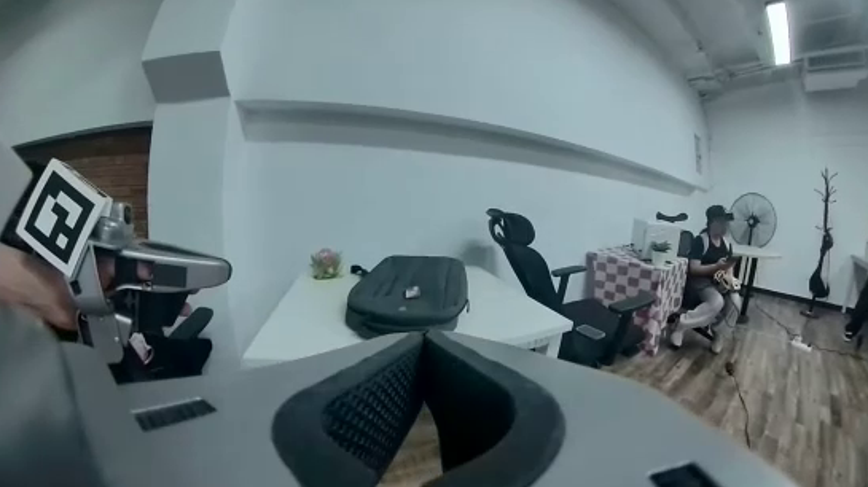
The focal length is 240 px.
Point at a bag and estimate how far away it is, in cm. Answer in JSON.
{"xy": [379, 307], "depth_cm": 54.1}
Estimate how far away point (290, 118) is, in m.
1.012
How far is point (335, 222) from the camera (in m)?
1.115
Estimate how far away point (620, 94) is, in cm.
155.1
